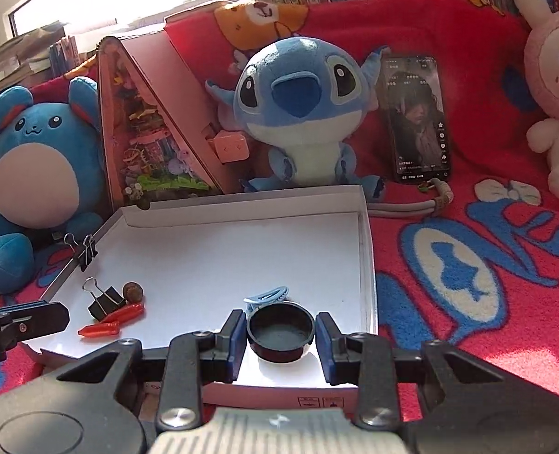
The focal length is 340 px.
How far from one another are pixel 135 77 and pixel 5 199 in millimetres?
255

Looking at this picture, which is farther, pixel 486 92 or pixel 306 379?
pixel 486 92

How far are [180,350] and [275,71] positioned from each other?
0.956 ft

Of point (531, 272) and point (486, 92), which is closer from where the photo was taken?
point (531, 272)

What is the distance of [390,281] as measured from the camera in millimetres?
272

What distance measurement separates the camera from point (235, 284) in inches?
11.81

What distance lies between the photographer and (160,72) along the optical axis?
0.348 meters

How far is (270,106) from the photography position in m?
0.325

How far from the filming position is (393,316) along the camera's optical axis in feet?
0.799

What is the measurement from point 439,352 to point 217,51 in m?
0.443

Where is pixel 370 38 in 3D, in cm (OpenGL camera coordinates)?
(11.5, 23.8, -37.7)

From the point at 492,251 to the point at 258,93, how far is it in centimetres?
27.1

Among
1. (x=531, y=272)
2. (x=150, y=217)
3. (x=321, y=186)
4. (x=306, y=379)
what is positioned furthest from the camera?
(x=150, y=217)

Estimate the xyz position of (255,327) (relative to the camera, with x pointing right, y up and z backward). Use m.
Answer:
(-0.011, -0.046, -0.153)

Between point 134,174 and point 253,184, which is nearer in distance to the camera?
point 253,184

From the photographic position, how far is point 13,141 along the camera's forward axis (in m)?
0.347

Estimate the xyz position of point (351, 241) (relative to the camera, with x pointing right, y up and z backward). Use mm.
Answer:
(68, -13, -321)

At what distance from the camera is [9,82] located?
405mm

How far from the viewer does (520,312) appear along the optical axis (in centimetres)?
21.1

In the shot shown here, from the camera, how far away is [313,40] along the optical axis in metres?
0.320

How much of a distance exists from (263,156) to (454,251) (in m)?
0.234

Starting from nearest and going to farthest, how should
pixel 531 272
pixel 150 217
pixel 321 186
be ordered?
pixel 531 272 < pixel 321 186 < pixel 150 217

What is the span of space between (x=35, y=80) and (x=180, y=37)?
26.2 cm
